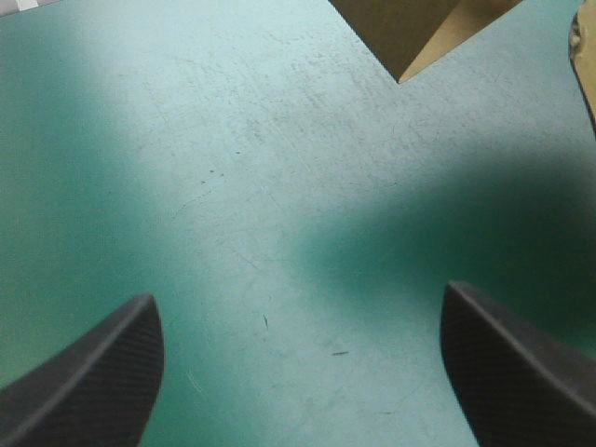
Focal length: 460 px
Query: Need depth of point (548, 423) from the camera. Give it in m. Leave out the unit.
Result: 0.073
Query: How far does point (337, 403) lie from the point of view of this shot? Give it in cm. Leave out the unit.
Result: 26.4
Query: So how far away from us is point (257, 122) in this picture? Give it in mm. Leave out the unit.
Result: 441
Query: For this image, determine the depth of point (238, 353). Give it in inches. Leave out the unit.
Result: 11.4
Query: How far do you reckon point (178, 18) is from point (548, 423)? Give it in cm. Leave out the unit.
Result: 62.0
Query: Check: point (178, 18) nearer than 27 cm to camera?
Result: No
